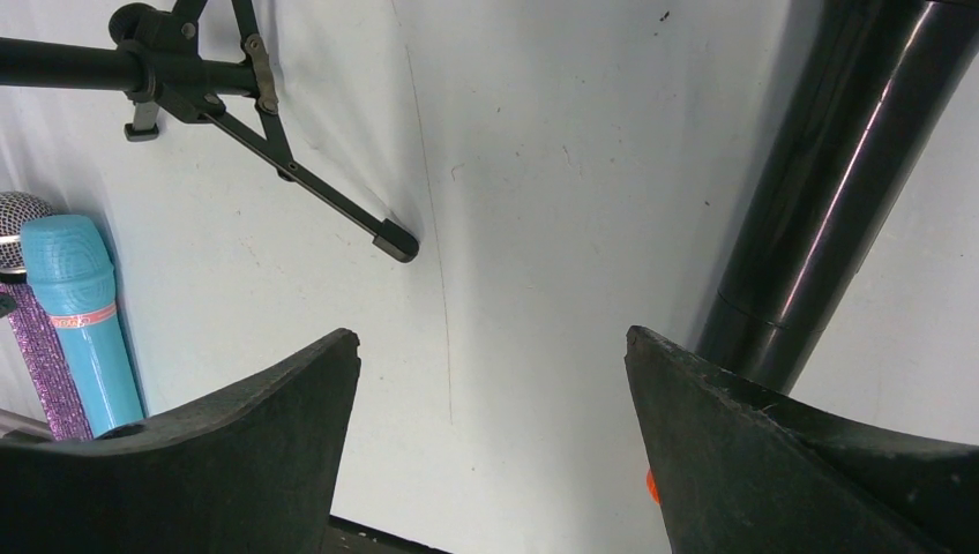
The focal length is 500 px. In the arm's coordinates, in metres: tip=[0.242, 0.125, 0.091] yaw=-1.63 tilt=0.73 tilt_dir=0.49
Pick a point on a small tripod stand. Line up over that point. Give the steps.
Small tripod stand: at (154, 68)
Going straight down, the gripper lands at: (568, 273)
Error right in the picture ≈ -0.141 m
Error up in the picture ≈ 0.083 m
Picture right, in the arm's axes = (cos(yaw), sin(yaw)) = (cos(-1.63), sin(-1.63)) = (-0.059, -0.998)
Picture up, in the arm's axes = (-sin(yaw), cos(yaw)) = (0.998, -0.059)
Move = error right * picture right + error up * picture up = -0.141 * (-0.059, -0.998) + 0.083 * (0.998, -0.059) = (0.091, 0.136) m
Goal = tip + move = (0.242, 0.125) + (0.091, 0.136) = (0.333, 0.261) m
Length of the move = sqrt(0.091^2 + 0.136^2) = 0.164 m
Lined up already (within 0.02 m)? 0.164 >= 0.02, so no
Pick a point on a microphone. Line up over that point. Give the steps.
Microphone: at (66, 256)
Going straight down, the gripper lands at: (568, 273)
Error right in the picture ≈ -0.323 m
Error up in the picture ≈ -0.016 m (measured in the arm's xy plane; from this camera angle, the point appears above the landing spot)
Picture right, in the arm's axes = (cos(yaw), sin(yaw)) = (cos(-1.63), sin(-1.63)) = (-0.059, -0.998)
Picture up, in the arm's axes = (-sin(yaw), cos(yaw)) = (0.998, -0.059)
Move = error right * picture right + error up * picture up = -0.323 * (-0.059, -0.998) + (-0.016) * (0.998, -0.059) = (0.003, 0.323) m
Goal = tip + move = (0.242, 0.125) + (0.003, 0.323) = (0.245, 0.448) m
Length of the move = sqrt(0.003^2 + 0.323^2) = 0.323 m
Lined up already (within 0.02 m)? 0.323 >= 0.02, so no
